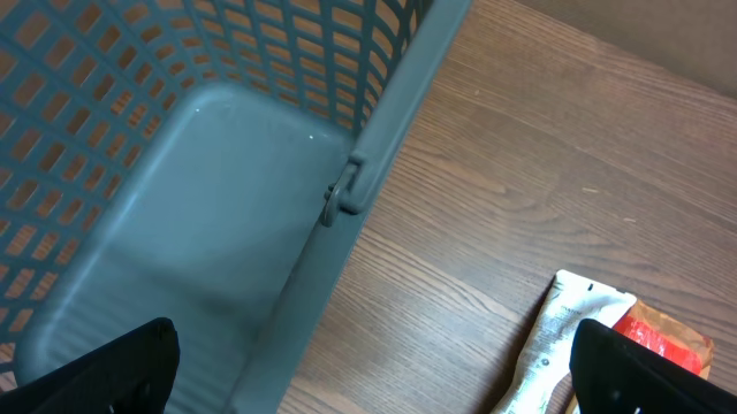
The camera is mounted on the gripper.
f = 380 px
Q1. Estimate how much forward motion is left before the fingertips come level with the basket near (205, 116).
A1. 14.0 inches.

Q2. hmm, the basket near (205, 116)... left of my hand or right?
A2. Left.

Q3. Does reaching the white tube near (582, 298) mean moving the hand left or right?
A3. Right.

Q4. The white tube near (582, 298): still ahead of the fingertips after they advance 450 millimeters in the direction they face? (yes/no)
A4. No.

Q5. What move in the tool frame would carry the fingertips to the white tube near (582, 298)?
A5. 8.2 inches to the right; 6.6 inches down; 8.6 inches forward.

